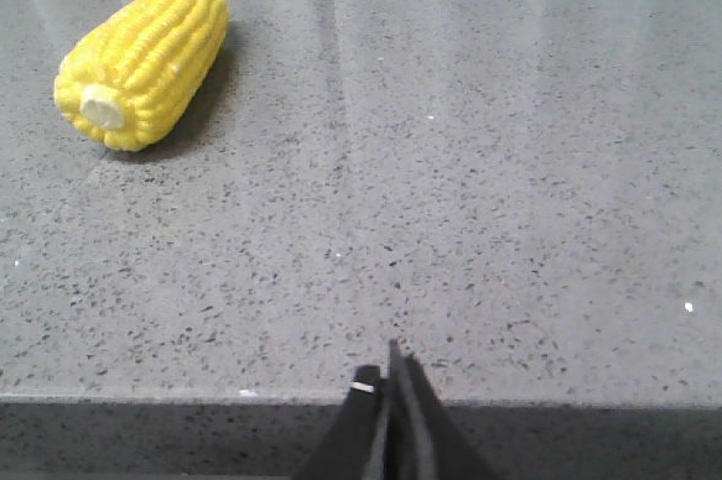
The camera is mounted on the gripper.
The lateral offset of the corn from the gripper fingertips is 107 mm to the left.
For the fingertips to be even with the corn, the arm must advance 160 mm.
Viewed through the wrist-mounted camera, the corn is displaced vertically from the gripper's boresight by 46 mm up.
